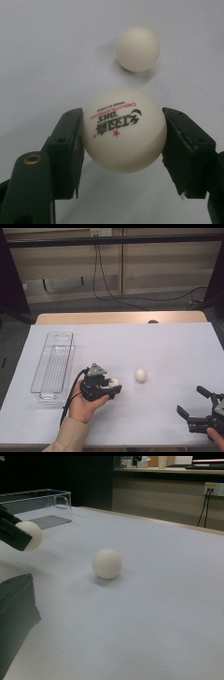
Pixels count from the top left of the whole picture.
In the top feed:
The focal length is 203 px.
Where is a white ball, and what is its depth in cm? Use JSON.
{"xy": [124, 129], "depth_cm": 7.2}
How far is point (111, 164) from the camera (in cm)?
8.1
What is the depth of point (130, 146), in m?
0.075
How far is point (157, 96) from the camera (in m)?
0.189
